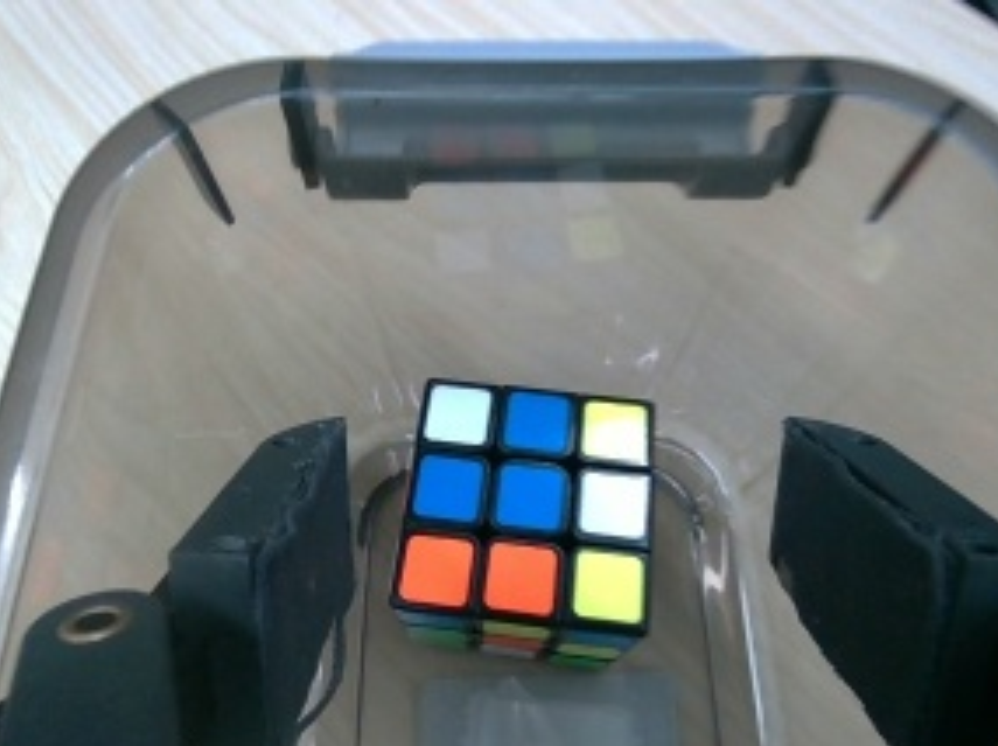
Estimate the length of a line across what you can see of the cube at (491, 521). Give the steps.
Real size ≈ 5.4 cm
Edge pixels: (405, 513), (649, 537)
Size in the image = √((649 - 405)² + (537 - 513)²) = 245 px
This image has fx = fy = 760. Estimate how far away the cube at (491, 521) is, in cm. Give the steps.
Distance from the camera = focal length × real size / size in the image = 760 × 5.4 / 245 = 16.8 cm
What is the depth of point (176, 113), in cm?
13.1
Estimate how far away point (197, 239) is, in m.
0.144
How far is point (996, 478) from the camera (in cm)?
23.9
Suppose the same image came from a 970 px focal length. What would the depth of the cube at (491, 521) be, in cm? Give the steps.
Distance from the camera = focal length × real size / size in the image = 970 × 5.4 / 245 = 21.4 cm
